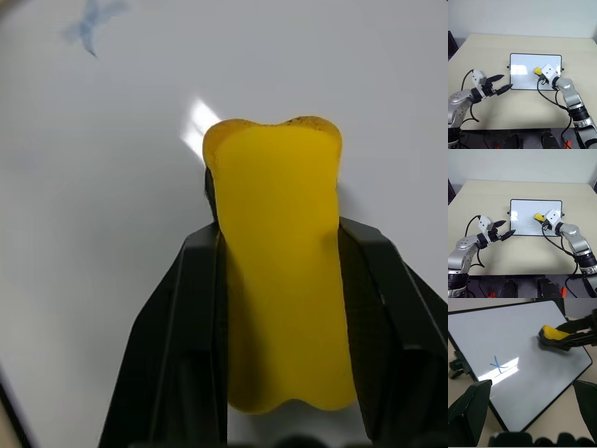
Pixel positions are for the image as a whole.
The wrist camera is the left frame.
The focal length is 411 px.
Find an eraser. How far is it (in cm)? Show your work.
Location: (279, 263)
Edges: (271, 125), (287, 402)
Apparent size = √((287 − 271)² + (402 − 125)²) = 277 px
True size ≈ 6.3 cm
Distance from the camera = focal length × true size / apparent size = 411 × 6.3 / 277 = 9.3 cm
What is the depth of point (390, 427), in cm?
7.0
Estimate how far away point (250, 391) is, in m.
0.088
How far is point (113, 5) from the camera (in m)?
0.188
